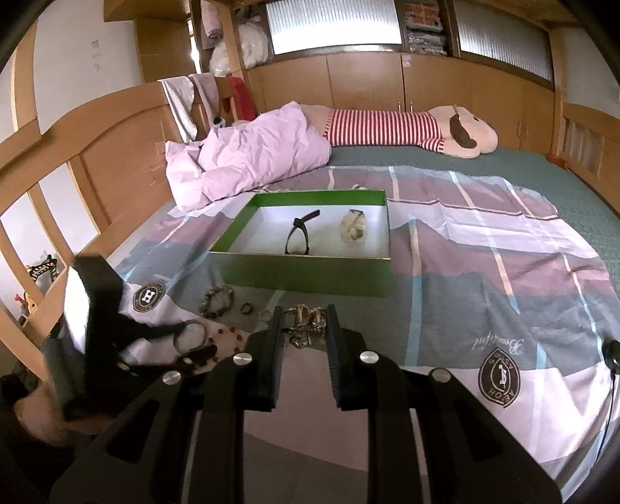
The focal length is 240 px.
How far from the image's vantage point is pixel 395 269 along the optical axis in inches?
14.54

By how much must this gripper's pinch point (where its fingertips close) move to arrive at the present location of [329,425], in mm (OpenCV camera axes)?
(24, 147, 76)

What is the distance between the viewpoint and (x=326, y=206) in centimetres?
48.6

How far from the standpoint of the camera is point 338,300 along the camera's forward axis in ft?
1.120

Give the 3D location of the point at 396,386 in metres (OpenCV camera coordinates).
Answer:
(0.029, 0.042, 0.063)

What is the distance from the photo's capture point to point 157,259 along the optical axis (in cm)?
49.4

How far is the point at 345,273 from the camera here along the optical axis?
0.317 metres

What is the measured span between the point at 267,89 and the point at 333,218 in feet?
3.519

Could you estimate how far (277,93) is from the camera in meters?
1.104

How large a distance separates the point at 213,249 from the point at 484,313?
431 mm

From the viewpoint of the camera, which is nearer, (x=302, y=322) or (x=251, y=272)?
(x=302, y=322)

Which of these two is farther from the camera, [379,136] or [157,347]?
[379,136]

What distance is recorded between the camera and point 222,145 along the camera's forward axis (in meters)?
0.695

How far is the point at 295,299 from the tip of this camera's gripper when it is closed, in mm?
230

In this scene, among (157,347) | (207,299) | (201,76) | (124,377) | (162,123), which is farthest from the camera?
(201,76)

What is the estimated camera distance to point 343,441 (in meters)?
0.188

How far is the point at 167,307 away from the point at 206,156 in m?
0.545

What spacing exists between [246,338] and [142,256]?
0.425 meters

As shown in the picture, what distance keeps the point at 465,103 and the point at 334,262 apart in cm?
127.1

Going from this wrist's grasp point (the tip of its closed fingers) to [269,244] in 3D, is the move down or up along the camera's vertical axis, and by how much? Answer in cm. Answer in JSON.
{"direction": "up", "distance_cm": 5.4}

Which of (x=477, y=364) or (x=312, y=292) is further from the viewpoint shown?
(x=312, y=292)

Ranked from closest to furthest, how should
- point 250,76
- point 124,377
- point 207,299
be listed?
point 124,377 < point 207,299 < point 250,76

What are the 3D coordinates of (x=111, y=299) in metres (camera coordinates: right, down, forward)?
(-0.117, 0.028, 0.106)

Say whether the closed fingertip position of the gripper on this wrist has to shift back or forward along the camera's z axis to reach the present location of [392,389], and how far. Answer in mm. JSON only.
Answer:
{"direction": "back", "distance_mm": 67}

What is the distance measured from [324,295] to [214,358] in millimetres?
184

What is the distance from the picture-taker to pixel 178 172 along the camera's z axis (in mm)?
657

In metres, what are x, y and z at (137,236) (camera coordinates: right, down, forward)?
(-0.513, -0.050, 0.593)
